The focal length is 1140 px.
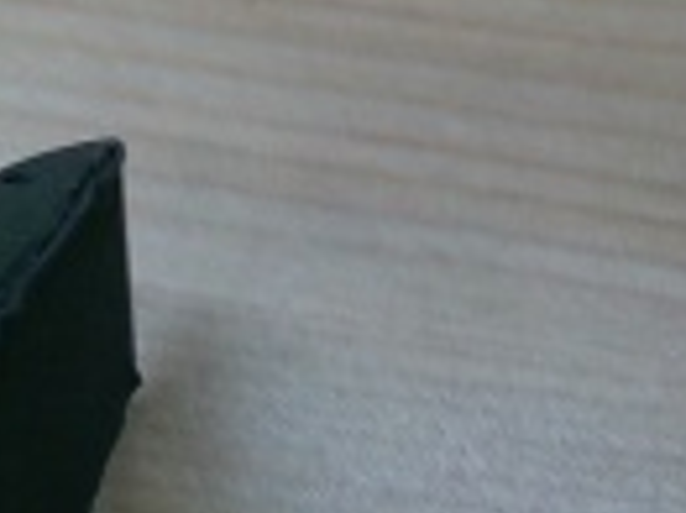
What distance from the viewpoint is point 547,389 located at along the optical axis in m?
0.11

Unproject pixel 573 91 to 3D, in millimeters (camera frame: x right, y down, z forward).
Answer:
(25, -18, 120)

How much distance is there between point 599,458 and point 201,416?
3.7 cm

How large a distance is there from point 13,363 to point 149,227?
0.05 metres

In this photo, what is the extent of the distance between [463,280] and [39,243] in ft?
0.16

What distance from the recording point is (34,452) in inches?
2.96

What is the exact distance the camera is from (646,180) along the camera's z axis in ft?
0.38

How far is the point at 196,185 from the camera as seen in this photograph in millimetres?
120

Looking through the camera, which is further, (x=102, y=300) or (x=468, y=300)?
(x=468, y=300)

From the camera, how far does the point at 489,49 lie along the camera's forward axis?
0.405 ft

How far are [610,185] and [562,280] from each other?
12 millimetres

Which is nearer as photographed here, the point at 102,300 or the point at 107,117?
the point at 102,300

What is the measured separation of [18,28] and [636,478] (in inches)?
3.27

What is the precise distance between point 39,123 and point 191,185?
19 mm

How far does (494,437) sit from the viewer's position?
106 mm

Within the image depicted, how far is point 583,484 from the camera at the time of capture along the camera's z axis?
0.339 ft

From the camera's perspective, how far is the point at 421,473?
0.345 ft

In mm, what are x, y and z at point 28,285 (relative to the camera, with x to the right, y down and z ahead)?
(-20, 2, 73)

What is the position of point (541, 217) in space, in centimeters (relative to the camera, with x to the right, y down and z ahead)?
(2.0, -0.4, 11.5)

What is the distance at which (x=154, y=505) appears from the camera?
10.6 centimetres
